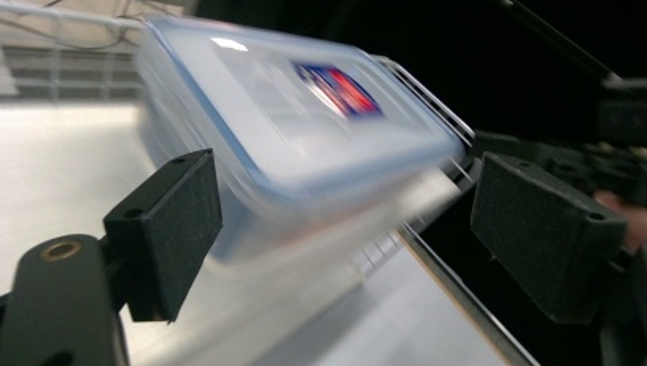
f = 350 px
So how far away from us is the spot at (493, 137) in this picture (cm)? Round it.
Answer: approximately 28 cm
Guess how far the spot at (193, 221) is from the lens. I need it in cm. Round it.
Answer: approximately 9 cm
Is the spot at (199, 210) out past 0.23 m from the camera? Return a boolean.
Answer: false
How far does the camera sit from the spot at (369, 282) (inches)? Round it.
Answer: approximately 19 in
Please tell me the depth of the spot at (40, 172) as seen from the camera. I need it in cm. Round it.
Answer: approximately 36 cm
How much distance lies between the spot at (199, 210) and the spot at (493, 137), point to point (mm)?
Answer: approximately 260 mm
